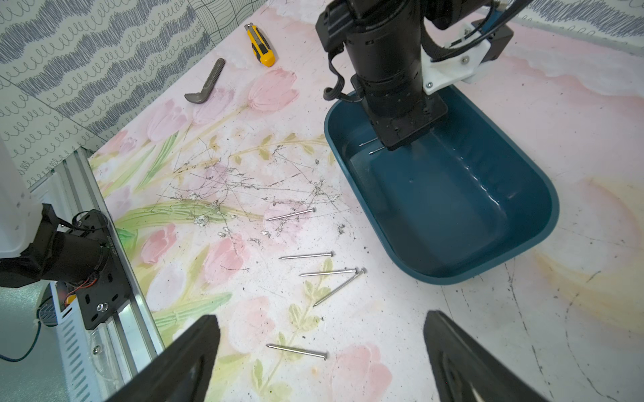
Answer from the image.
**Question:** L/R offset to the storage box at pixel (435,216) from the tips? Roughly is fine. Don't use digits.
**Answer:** fifteen centimetres to the right

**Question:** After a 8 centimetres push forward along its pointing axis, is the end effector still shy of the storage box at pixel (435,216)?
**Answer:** yes

